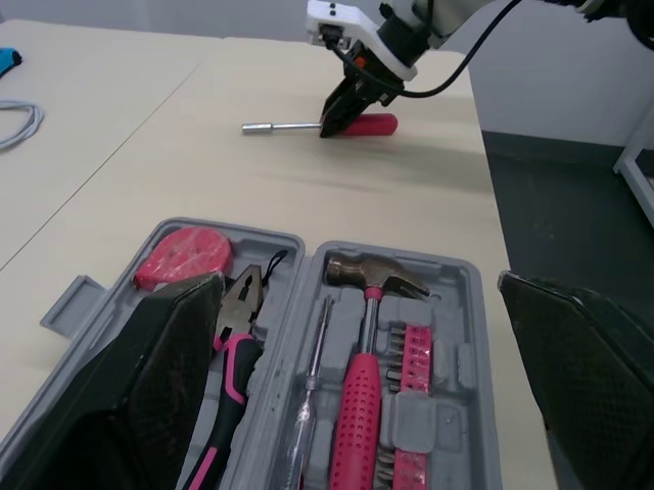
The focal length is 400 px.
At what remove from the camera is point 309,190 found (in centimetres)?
37.5

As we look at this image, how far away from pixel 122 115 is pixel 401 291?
392 millimetres

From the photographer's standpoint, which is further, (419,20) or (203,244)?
(419,20)

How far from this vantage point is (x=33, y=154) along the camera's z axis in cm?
41.0

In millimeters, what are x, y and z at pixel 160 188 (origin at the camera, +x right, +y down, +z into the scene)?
(-156, -53, 372)

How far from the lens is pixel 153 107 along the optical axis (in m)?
0.48

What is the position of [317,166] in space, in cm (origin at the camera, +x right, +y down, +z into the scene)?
(-1.2, -7.9, 40.2)

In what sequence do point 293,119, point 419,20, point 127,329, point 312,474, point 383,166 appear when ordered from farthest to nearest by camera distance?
1. point 293,119
2. point 383,166
3. point 419,20
4. point 312,474
5. point 127,329

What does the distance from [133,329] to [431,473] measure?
19.4 cm

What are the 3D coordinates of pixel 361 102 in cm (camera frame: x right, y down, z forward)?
(3.2, -14.3, 40.2)

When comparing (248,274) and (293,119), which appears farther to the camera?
(293,119)

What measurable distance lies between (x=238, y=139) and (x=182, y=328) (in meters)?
0.39

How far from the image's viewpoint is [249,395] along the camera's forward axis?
224mm

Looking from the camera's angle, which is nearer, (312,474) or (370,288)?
(312,474)

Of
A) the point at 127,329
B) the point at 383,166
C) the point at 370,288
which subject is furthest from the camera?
the point at 383,166

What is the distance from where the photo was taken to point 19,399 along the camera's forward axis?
0.23 metres

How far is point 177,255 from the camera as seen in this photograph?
28.9 cm

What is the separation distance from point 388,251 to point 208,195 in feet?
0.57

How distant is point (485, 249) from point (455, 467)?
0.18 meters

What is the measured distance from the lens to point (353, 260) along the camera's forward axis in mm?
295

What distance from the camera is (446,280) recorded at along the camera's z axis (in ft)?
0.97

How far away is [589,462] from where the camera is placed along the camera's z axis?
69 mm

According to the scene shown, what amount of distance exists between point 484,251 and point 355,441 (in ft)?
0.63
